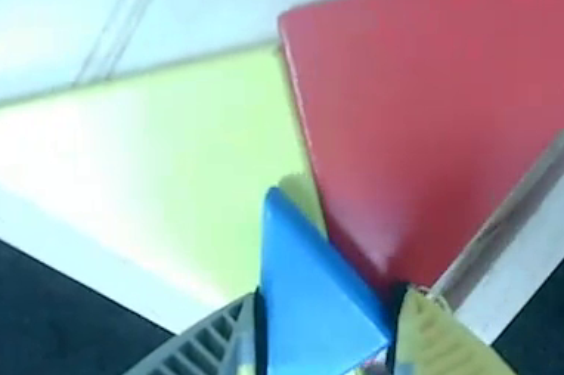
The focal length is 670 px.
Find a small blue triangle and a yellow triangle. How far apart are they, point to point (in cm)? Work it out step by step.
Small blue triangle: pixel (327, 322), depth ≈ 11.6 cm
Yellow triangle: pixel (157, 163), depth ≈ 12.5 cm
Offset across the image ≈ 4.2 cm
Depth offset = 12.5 - 11.6 = 0.9 cm
Distance = √(offset across the image² + depth offset²) = √(4.2² + 0.9²) = 4.3 cm
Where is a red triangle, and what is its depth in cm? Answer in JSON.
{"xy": [436, 83], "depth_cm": 11.4}
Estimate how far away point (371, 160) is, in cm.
12.0
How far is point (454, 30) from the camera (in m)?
0.111
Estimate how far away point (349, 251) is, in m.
0.126
